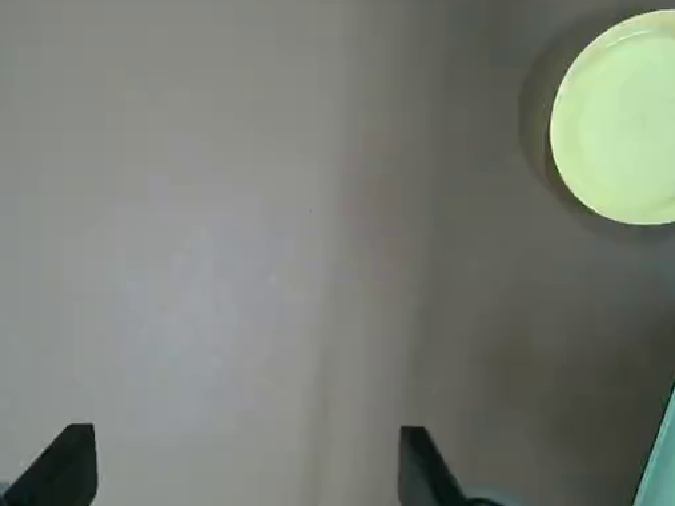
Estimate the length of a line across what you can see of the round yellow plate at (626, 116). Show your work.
Physical size ≈ 17.7 cm
Edge pixels: (625, 20), (625, 221)
Size in pixels = 221 - 20 = 201 px
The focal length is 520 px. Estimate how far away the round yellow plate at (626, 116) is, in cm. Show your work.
Depth = focal length * physical size / size in pixels = 520 * 17.7 / 201 = 45.8 cm
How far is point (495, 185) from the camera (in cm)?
49.3
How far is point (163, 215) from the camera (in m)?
0.52
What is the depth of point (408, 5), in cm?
47.1
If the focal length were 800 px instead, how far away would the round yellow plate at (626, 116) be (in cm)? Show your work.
Depth = focal length * physical size / size in pixels = 800 * 17.7 / 201 = 70.4 cm
